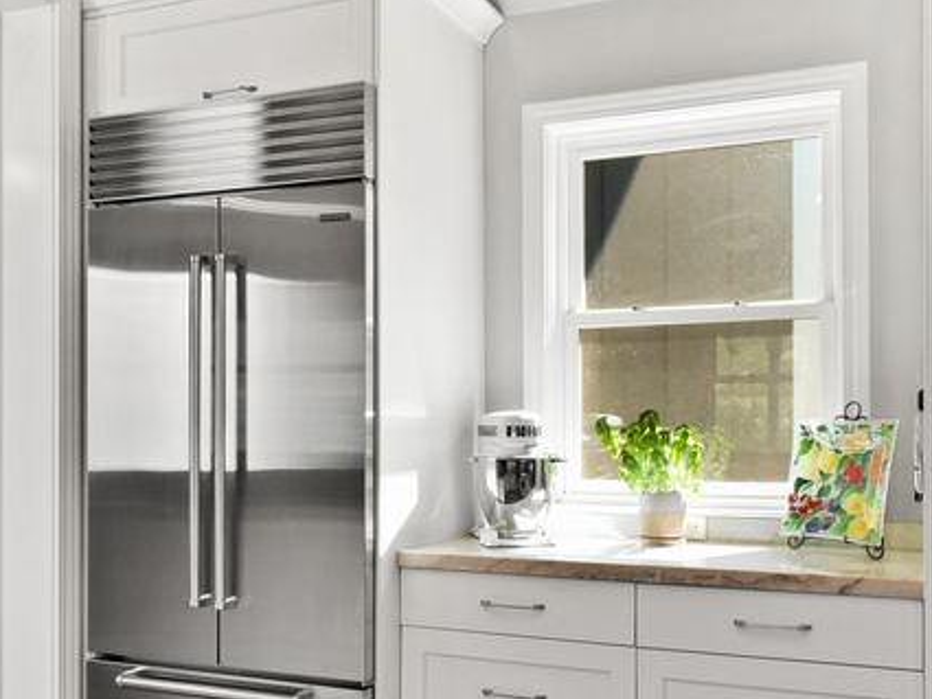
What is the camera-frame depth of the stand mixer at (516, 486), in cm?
277.7
